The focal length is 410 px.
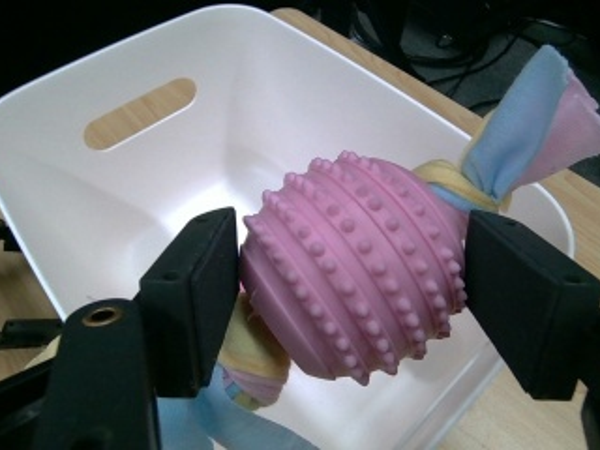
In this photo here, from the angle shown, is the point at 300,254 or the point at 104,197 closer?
the point at 300,254

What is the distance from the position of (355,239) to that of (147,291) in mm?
41

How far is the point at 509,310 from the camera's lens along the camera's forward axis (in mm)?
78

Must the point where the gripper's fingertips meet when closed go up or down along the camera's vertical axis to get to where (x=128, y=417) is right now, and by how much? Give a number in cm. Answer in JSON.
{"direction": "down", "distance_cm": 1.6}

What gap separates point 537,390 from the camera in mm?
72

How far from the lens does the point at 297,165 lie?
341 mm

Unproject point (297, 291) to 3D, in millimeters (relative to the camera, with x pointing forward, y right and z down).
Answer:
(85, 0, 14)

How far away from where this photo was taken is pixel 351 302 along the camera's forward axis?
3.26 inches

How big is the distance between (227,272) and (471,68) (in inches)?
65.61

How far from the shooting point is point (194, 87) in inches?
17.45

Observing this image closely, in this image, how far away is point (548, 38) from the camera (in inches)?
62.45

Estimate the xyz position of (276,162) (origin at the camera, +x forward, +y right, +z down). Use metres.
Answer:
(0.360, -0.020, -0.055)

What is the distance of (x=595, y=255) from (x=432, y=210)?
30.9 centimetres

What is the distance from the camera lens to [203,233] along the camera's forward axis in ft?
0.277

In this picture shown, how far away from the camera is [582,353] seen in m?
0.068

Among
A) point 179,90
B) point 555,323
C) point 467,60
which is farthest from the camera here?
point 467,60

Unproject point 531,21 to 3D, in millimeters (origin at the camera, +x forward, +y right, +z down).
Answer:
(1628, 956, -840)

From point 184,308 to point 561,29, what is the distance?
2.040 m

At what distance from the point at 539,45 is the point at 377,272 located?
1882 millimetres

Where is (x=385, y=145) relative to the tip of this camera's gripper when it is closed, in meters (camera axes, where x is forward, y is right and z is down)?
(0.135, 0.038, -0.055)

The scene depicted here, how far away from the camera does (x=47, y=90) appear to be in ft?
0.762

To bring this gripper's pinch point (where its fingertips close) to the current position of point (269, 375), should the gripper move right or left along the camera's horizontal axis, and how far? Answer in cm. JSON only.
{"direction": "left", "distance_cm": 2.1}

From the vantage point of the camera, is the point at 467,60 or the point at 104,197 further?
the point at 467,60

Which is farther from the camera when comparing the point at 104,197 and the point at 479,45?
the point at 479,45

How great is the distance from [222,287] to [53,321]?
0.828 ft

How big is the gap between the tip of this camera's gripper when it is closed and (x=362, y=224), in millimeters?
26

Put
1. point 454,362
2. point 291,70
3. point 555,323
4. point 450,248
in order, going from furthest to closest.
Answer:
1. point 291,70
2. point 454,362
3. point 450,248
4. point 555,323
